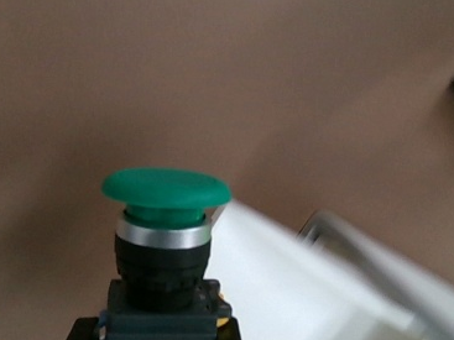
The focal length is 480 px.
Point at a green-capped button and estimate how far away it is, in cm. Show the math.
Location: (163, 197)
Edges: (111, 198), (229, 198)
Apparent size = 229 - 111 = 118 px
True size ≈ 3.4 cm
Distance = focal length · true size / apparent size = 480 · 3.4 / 118 = 13.8 cm
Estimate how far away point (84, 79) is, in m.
0.329
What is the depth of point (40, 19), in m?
0.313
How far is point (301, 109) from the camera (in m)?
0.354
